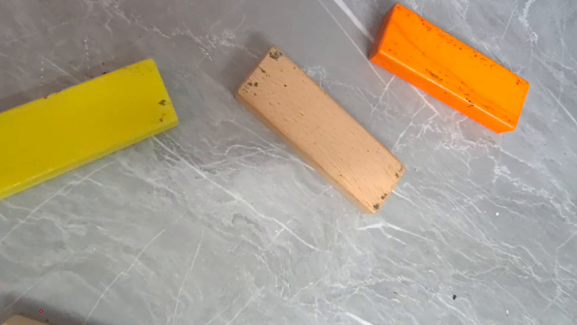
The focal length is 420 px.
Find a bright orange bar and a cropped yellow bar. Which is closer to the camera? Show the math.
Bright orange bar: at (422, 54), depth ≈ 22.4 cm
Cropped yellow bar: at (70, 127), depth ≈ 18.0 cm
Comparison: 18.0 < 22.4
Closer: cropped yellow bar
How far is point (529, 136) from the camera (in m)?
0.253
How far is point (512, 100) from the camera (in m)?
0.234
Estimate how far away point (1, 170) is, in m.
0.173
